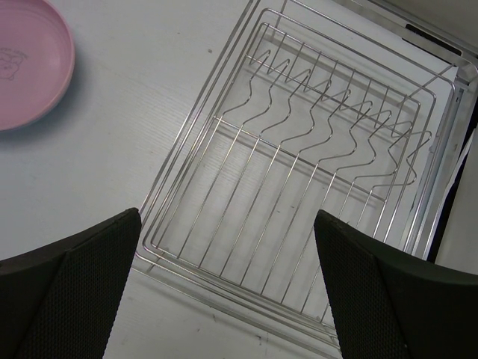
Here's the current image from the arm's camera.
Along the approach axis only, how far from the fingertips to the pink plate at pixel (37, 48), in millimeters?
332 millimeters

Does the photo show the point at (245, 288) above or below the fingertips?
below

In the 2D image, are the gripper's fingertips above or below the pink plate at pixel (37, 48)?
below

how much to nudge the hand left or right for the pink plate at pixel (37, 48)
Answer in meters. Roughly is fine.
left by 0.29 meters

